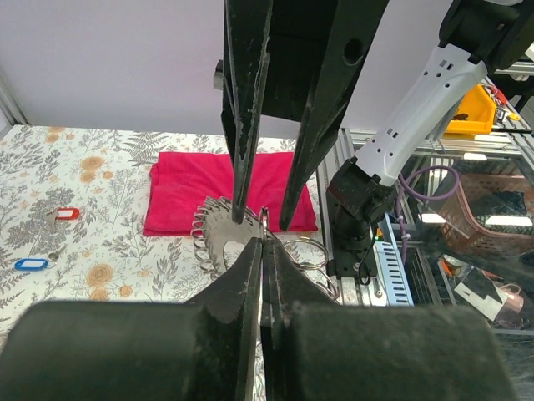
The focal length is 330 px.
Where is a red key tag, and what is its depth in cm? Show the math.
Position in the image: (65, 213)
Opposite edges: (57, 213), (78, 213)
Size in pixels = 78 - 57 = 21 px
Real size ≈ 3.8 cm
Distance = focal length × real size / size in pixels = 330 × 3.8 / 21 = 59.7 cm
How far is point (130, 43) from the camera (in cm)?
66.7
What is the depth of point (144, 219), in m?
0.595
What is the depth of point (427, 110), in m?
0.429
